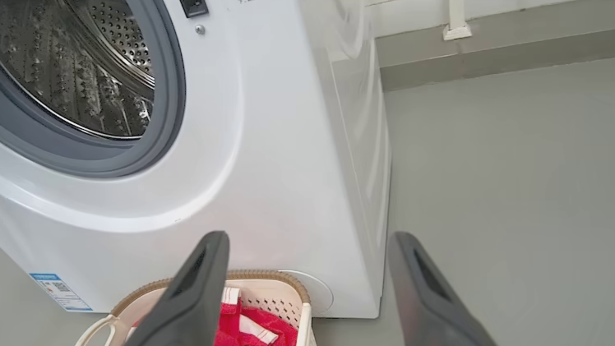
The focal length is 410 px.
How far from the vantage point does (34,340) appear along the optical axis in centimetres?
73.8

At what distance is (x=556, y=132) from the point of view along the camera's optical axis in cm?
82.7

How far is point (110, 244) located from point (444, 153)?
666 mm

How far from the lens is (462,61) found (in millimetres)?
1050

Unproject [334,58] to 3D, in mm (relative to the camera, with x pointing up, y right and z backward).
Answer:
(116, 27, -410)

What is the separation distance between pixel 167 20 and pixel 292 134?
15.6 centimetres

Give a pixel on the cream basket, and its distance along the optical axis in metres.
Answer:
[303, 343], 0.412 metres

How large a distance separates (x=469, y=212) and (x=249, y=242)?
41.4cm

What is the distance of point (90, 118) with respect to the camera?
1.848 feet

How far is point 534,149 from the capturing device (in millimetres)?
806

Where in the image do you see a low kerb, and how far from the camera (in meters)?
[591,39], 0.985 meters

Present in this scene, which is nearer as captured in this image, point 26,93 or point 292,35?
point 292,35

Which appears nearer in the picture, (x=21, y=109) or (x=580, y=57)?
(x=21, y=109)

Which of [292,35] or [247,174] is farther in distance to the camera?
[247,174]

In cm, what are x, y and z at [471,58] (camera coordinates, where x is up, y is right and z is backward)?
(29.3, 42.1, -104.3)

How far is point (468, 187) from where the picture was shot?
2.507 ft

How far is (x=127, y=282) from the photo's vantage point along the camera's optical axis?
0.623m

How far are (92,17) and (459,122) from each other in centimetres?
78.5

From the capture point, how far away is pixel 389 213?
76.0 centimetres
